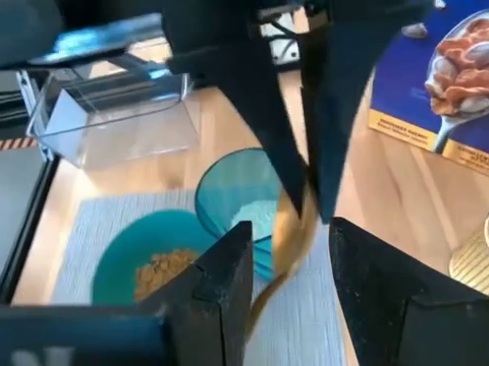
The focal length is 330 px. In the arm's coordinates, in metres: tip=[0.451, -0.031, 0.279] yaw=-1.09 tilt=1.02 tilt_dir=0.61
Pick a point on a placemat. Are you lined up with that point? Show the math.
Placemat: at (299, 333)
Where the gripper would land if lowered vertically: (290, 257)
Gap right in the image ≈ -0.020 m (as if seen from straight overhead; perspective puts the point's pixel right of the landing spot)
Gap up in the image ≈ 0.031 m (as if seen from straight overhead; perspective puts the point's pixel below the landing spot)
Image right, in the arm's axes = (cos(yaw), sin(yaw)) = (cos(-1.09), sin(-1.09)) = (0.462, -0.887)
Image up, in the arm's axes = (-sin(yaw), cos(yaw)) = (0.887, 0.462)
Move = gap right × image right + gap up × image up = -0.020 × (0.462, -0.887) + 0.031 × (0.887, 0.462) = (0.018, 0.032) m
Goal = tip + move = (0.451, -0.031) + (0.018, 0.032) = (0.469, 0.001) m
Distance to move = √(0.018² + 0.032²) = 0.037 m
Lined up (within 0.02 m)? 0.037 ≥ 0.02, so no
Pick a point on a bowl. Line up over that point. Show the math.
Bowl: at (169, 230)
Where the gripper would land if lowered vertically: (290, 257)
Gap right in the image ≈ -0.164 m
Gap up in the image ≈ 0.144 m
Image right, in the arm's axes = (cos(yaw), sin(yaw)) = (cos(-1.09), sin(-1.09)) = (0.462, -0.887)
Image up, in the arm's axes = (-sin(yaw), cos(yaw)) = (0.887, 0.462)
Move = gap right × image right + gap up × image up = -0.164 × (0.462, -0.887) + 0.144 × (0.887, 0.462) = (0.052, 0.212) m
Goal = tip + move = (0.451, -0.031) + (0.052, 0.212) = (0.503, 0.181) m
Distance to move = √(0.052² + 0.212²) = 0.218 m
Lined up to begin with (within 0.02 m)? 0.218 ≥ 0.02, so no
